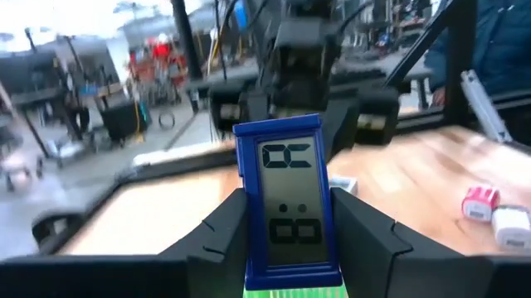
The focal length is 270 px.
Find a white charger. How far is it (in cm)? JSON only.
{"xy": [511, 222], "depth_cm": 25.4}
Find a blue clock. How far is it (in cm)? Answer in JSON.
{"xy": [292, 261], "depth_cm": 9.0}
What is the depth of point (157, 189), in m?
0.529
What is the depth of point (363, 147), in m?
0.526
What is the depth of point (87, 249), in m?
0.391
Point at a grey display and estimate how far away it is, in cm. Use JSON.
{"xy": [288, 156], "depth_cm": 9.5}
